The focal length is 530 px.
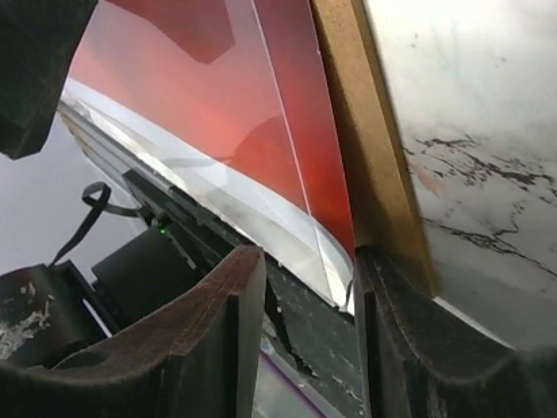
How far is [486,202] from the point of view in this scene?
99 mm

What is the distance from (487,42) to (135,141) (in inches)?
10.90

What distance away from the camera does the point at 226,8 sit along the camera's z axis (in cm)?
13.1

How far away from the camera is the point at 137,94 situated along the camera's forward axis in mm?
253

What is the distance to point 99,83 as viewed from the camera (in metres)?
0.304

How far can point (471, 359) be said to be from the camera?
0.071 m

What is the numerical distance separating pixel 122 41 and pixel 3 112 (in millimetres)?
56

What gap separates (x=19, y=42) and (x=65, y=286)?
6.60 inches

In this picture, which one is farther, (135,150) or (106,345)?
(135,150)

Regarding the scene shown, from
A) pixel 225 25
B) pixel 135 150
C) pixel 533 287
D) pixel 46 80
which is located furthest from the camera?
pixel 135 150

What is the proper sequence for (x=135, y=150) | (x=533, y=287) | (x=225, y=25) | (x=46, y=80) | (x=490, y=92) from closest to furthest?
1. (x=490, y=92)
2. (x=533, y=287)
3. (x=225, y=25)
4. (x=46, y=80)
5. (x=135, y=150)

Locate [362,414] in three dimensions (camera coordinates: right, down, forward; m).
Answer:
(0.047, 0.112, 0.291)

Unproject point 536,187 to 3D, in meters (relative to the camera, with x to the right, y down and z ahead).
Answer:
(0.044, -0.004, 0.086)

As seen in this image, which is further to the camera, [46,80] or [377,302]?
[46,80]

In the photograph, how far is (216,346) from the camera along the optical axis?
0.286 feet

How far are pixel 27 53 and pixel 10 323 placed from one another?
16.3 cm

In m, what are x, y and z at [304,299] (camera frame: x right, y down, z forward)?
(0.013, 0.043, 0.254)

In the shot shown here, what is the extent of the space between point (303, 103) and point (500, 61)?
0.187ft

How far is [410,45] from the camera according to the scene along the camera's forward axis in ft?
0.296

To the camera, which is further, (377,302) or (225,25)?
(225,25)

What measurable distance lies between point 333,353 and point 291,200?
0.125 meters

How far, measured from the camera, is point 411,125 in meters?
0.104

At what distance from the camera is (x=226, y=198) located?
0.782ft
